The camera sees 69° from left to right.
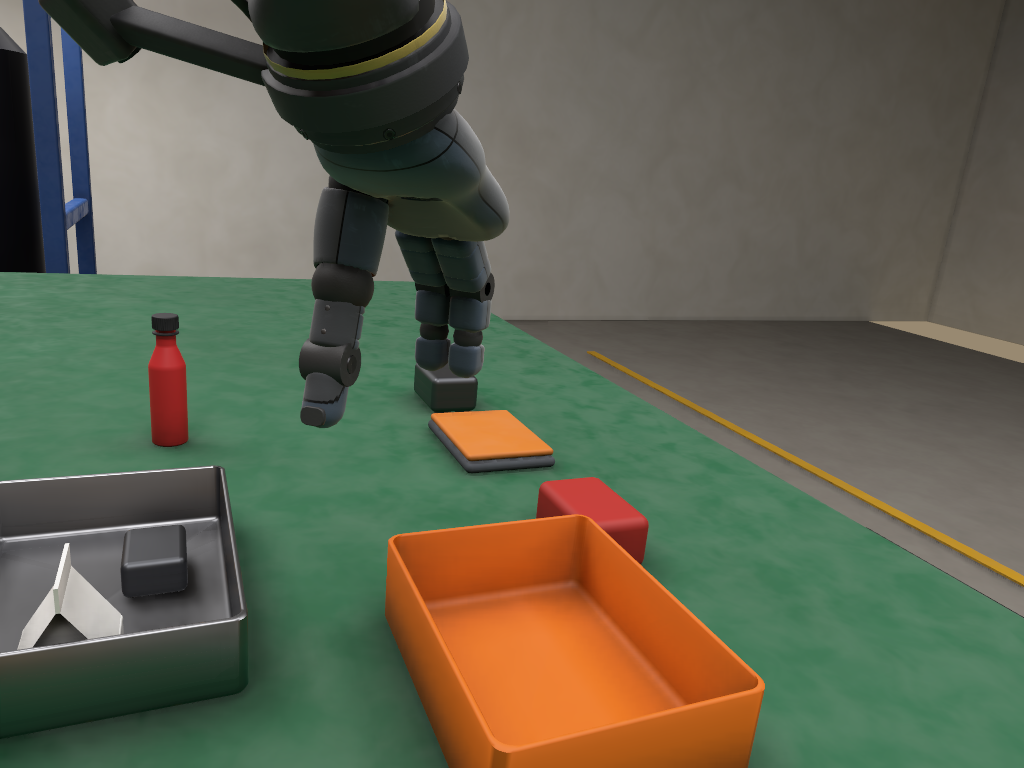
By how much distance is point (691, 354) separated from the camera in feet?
17.128

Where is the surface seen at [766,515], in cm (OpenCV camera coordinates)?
(24.4, 12.6, 71.8)

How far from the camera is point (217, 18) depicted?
4479 mm

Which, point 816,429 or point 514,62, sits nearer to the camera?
point 816,429

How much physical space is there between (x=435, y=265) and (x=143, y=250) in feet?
16.257

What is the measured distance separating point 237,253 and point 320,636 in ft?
15.867

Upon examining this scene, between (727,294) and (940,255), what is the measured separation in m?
2.559

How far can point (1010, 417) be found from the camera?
4360 mm

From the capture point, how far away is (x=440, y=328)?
1.223 ft

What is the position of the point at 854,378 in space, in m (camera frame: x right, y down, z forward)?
(2.263, -0.036, 4.956)

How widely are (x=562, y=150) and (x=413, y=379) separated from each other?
485.8cm

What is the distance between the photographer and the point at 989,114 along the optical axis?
6.954 metres

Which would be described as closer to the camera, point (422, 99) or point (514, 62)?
point (422, 99)

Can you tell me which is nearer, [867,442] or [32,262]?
[32,262]

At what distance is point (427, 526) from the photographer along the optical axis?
63.6cm

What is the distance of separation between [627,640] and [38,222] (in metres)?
2.792

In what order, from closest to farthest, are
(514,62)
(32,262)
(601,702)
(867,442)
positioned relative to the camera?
1. (601,702)
2. (32,262)
3. (867,442)
4. (514,62)

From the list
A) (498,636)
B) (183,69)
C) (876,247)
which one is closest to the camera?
(498,636)

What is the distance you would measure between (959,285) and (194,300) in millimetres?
7697

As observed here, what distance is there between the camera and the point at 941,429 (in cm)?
400.6

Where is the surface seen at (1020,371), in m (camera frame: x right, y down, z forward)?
(3.823, -0.094, 5.639)

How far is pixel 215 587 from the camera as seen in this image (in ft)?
1.692

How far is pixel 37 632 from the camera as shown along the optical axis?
0.384 m
